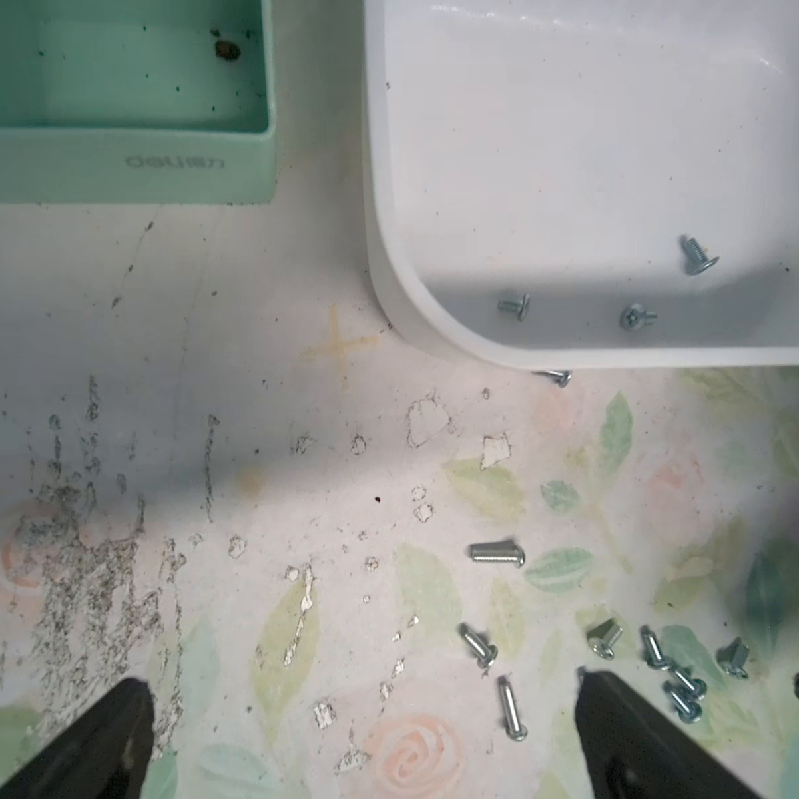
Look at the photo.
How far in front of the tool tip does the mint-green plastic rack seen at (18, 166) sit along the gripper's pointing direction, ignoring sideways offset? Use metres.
0.101 m

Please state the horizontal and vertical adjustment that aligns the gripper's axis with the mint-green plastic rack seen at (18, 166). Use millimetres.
left 112 mm, then up 92 mm

